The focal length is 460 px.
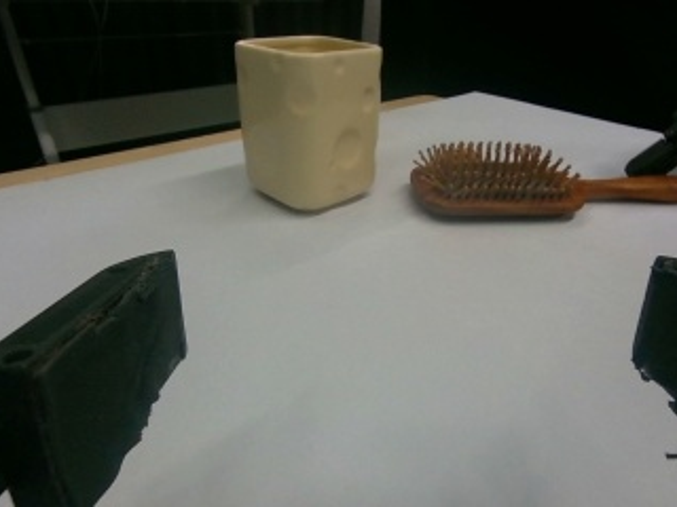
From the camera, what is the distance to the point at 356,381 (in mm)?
203

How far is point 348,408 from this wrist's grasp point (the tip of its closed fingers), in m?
0.097

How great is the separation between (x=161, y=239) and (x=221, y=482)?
187mm

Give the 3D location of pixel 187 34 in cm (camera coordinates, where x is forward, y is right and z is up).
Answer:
(165.2, -53.2, 77.5)

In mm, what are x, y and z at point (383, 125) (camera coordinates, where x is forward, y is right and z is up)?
(549, 55, 153)

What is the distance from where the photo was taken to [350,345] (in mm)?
223

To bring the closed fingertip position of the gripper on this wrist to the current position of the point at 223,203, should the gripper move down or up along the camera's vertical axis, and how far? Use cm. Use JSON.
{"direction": "up", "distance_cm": 4.6}

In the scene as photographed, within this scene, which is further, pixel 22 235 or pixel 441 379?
pixel 22 235

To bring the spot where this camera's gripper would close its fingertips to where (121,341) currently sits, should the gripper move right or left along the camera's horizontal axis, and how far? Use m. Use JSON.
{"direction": "left", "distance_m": 0.050}

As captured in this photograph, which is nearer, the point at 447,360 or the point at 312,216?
the point at 447,360

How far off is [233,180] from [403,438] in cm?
28.2

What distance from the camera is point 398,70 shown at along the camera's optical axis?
153.3 centimetres

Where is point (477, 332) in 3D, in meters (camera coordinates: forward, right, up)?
(0.231, 0.071, -0.041)

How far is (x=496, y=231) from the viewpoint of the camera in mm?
324

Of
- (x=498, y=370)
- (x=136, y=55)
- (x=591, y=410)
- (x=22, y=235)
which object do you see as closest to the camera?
(x=591, y=410)

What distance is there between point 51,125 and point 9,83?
6.36 inches

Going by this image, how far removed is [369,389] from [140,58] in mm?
1739

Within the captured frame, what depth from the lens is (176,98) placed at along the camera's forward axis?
5.678 ft

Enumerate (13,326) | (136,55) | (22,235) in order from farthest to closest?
(136,55)
(22,235)
(13,326)

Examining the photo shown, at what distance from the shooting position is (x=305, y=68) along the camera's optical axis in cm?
28.4

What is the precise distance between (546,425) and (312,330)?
11.5 cm

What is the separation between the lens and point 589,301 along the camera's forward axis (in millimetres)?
253

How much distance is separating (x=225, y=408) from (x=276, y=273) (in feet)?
0.327

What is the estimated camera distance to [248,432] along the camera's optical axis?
0.592 feet

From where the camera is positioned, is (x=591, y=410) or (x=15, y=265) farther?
(x=15, y=265)

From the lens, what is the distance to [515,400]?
19.2cm

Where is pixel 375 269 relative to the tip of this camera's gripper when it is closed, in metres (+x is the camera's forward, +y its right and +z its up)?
(0.167, 0.006, -0.002)
